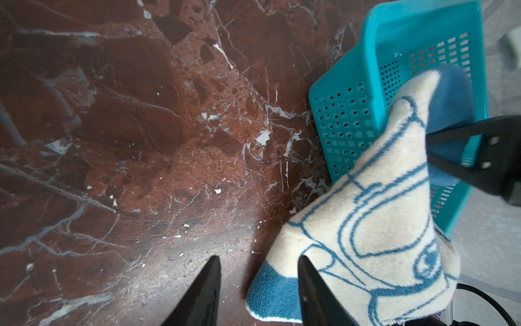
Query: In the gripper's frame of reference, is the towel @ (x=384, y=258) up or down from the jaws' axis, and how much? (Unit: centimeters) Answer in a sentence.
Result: For the arm to point straight at the towel @ (x=384, y=258), its up/down shift in the gripper frame is 7.2cm down.
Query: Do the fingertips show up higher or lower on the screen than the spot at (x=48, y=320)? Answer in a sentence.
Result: In the photo, the fingertips appear higher than the spot at (x=48, y=320).
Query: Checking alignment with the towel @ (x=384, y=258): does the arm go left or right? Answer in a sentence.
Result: I'm going with right.
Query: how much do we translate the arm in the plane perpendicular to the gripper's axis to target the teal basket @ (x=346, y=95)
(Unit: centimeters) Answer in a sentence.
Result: Move 9.1cm to the right and 6.1cm up to align with the teal basket @ (x=346, y=95).
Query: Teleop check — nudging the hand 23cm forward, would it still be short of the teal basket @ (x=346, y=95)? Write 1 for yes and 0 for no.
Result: 0
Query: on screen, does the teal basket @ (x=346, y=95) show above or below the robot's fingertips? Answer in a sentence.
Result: The teal basket @ (x=346, y=95) appears above the robot's fingertips in the picture.
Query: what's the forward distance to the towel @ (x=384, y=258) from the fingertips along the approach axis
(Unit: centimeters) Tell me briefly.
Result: Around 5.8cm forward.
